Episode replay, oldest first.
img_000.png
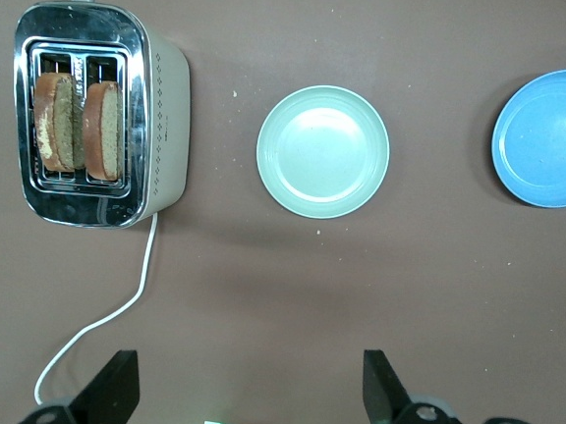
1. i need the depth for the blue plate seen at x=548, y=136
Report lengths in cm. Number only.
57.1
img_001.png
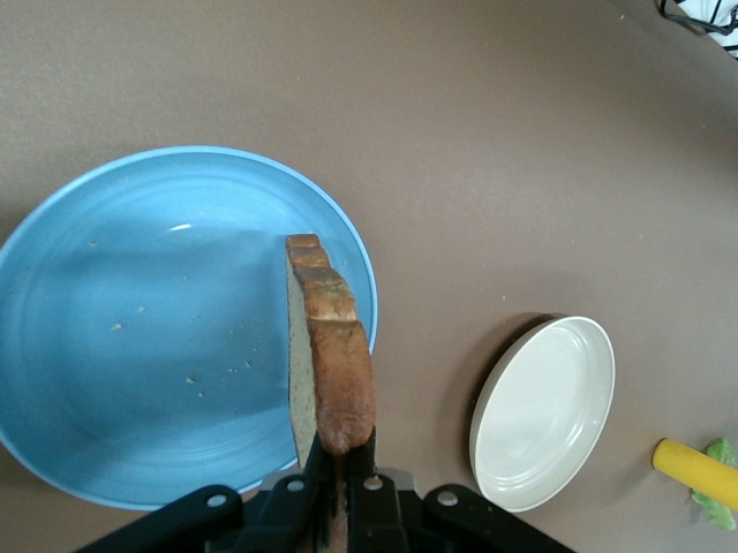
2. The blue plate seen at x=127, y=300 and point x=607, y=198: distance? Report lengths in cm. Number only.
43.1
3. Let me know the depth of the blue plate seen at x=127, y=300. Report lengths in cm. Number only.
23.1
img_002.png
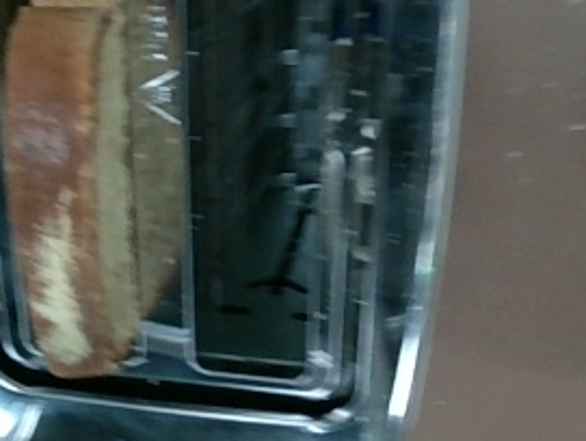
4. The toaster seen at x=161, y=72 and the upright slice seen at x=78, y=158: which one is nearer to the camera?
upright slice
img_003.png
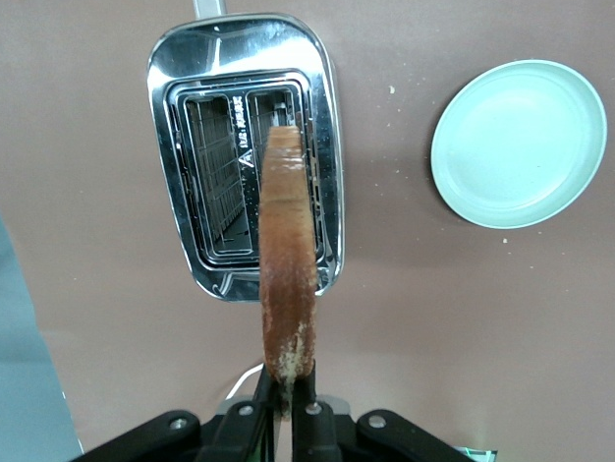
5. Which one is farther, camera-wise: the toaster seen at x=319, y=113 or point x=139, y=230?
point x=139, y=230
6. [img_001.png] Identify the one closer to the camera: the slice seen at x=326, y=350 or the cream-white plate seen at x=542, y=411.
slice
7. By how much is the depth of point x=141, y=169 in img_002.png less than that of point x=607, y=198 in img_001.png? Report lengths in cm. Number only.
22.4
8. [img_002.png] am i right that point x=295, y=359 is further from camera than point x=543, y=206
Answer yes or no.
no
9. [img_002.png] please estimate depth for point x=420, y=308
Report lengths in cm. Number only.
24.3
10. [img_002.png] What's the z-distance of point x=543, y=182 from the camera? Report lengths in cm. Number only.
40.5
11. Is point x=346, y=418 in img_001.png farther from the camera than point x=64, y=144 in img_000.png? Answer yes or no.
no
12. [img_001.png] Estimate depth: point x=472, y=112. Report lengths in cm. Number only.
33.2
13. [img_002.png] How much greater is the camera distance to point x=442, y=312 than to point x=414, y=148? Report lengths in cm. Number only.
22.8
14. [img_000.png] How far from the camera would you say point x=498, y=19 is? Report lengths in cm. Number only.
55.2
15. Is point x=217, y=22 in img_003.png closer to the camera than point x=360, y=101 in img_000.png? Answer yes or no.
yes
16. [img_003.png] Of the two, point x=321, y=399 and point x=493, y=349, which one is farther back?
point x=493, y=349
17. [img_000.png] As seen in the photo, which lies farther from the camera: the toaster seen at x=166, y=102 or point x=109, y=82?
toaster seen at x=166, y=102
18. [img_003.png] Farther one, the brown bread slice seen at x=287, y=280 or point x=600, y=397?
point x=600, y=397
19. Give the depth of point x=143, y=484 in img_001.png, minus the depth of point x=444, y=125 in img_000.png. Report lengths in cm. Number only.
-33.6
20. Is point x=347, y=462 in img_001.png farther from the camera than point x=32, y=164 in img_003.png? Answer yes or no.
no
